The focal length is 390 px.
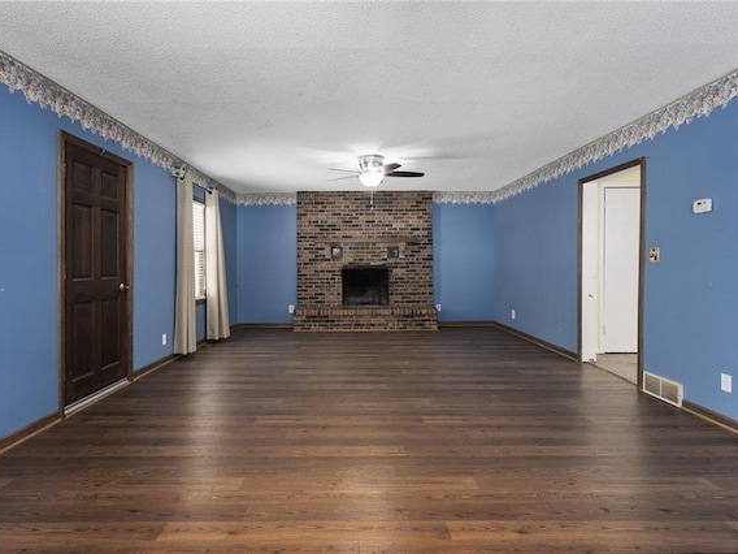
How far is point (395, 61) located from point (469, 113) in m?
1.12

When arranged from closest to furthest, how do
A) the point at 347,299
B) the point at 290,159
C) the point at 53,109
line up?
the point at 53,109 < the point at 290,159 < the point at 347,299

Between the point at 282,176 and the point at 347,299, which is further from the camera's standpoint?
the point at 347,299

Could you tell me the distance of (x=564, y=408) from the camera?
3.07 metres

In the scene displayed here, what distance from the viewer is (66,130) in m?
2.89

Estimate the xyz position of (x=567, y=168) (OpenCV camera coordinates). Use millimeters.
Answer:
(2383, -1310, 4811)

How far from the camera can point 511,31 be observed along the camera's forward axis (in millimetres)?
2185

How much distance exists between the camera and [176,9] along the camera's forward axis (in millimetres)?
1945

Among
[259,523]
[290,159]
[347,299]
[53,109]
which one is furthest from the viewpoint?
[347,299]

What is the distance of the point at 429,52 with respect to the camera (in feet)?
7.80

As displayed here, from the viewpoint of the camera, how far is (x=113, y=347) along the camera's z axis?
3495mm

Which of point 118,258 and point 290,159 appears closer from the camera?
point 118,258

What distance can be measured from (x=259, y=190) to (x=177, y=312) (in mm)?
2911

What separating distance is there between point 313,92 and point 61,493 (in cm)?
283

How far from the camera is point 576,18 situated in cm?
209

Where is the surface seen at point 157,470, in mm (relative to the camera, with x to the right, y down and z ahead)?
(-1138, 1037, 2080)

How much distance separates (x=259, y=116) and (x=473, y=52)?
1840mm

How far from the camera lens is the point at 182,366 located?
4.35m

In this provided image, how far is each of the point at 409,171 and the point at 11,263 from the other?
4.36 m

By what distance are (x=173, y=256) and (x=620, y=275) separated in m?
5.40

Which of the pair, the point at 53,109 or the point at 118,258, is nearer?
the point at 53,109

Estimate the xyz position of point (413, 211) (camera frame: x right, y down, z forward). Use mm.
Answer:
(791, -1176, 7056)

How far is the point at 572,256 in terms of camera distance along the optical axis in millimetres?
4721
